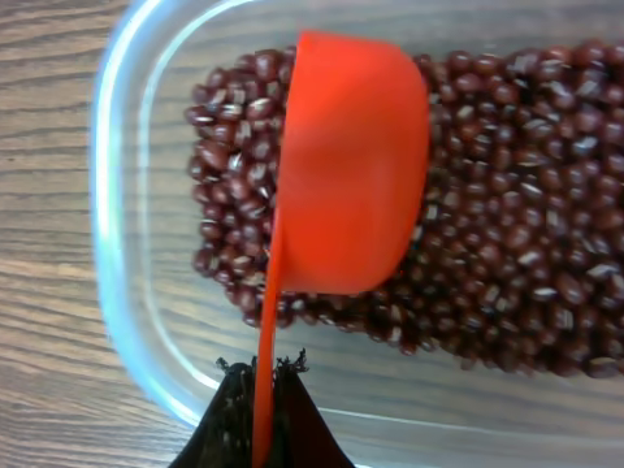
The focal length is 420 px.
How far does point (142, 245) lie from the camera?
0.172 m

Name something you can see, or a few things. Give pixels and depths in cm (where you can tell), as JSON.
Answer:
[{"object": "clear tub", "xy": [120, 260]}, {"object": "red scoop", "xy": [347, 164], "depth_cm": 9.7}, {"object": "beans", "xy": [536, 222], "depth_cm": 12.9}]

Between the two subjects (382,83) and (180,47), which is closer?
(382,83)

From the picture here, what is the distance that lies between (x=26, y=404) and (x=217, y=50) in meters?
0.187

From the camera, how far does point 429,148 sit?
13.7cm

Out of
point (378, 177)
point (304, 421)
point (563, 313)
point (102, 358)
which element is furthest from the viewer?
point (102, 358)

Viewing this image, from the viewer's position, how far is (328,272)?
10.3 centimetres

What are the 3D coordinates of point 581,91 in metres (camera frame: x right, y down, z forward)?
(0.071, -0.038, 0.118)

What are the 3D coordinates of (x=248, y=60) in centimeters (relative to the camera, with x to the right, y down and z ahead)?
(-1.9, -5.3, 12.6)

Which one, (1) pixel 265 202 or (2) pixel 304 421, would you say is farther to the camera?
(1) pixel 265 202

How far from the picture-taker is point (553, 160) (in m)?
0.125

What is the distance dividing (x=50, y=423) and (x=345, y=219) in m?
0.188

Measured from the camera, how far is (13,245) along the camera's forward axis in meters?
0.179

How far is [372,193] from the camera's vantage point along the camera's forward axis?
0.100 metres

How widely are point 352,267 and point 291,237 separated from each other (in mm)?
18

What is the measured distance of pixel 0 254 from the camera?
180mm

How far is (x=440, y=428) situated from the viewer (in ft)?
0.565

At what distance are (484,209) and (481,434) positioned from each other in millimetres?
94
